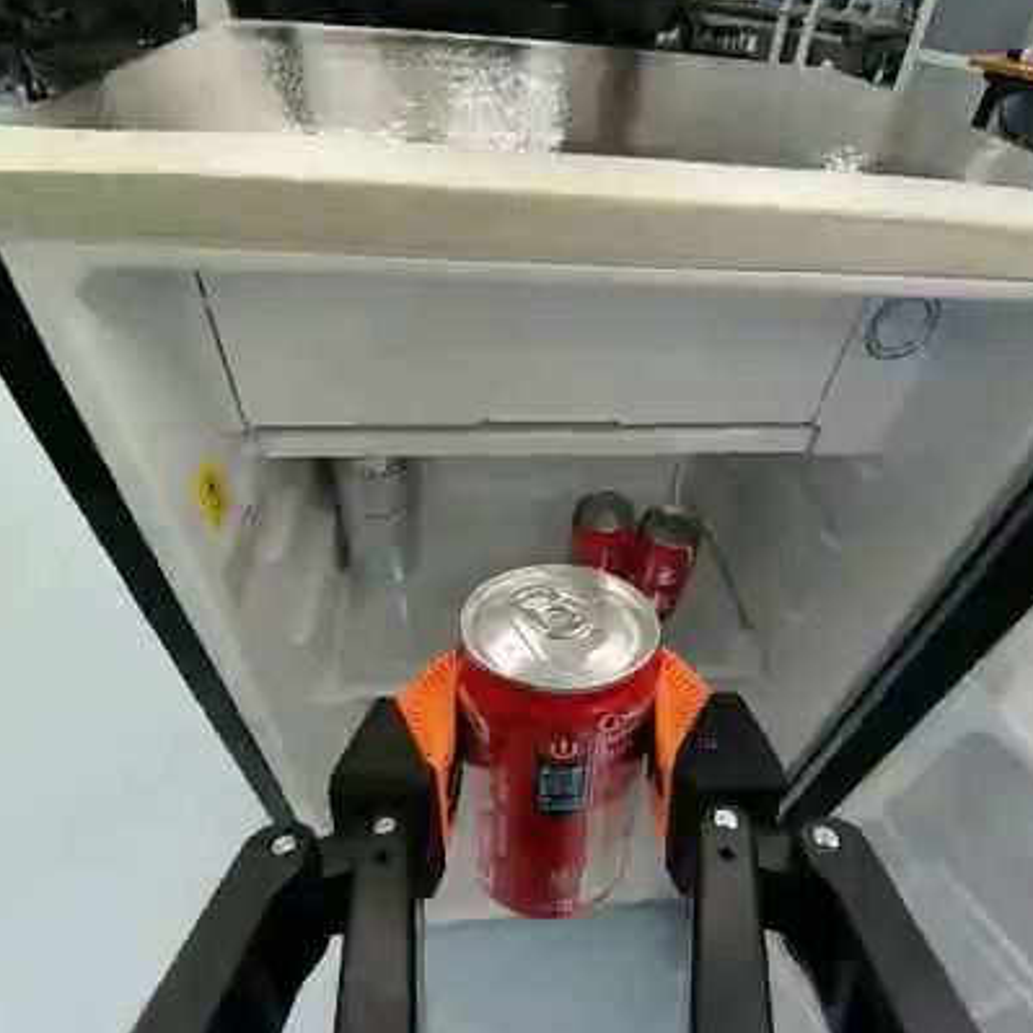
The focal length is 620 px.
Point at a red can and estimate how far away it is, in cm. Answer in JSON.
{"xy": [526, 853], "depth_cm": 17.9}
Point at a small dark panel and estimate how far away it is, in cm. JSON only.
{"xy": [563, 775], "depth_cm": 16.0}
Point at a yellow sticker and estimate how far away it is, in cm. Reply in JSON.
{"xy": [213, 493], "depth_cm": 29.9}
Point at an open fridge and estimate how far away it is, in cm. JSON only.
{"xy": [532, 216], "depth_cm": 19.5}
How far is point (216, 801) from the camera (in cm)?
80.6
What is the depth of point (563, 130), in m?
0.245
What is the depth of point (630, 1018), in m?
0.685
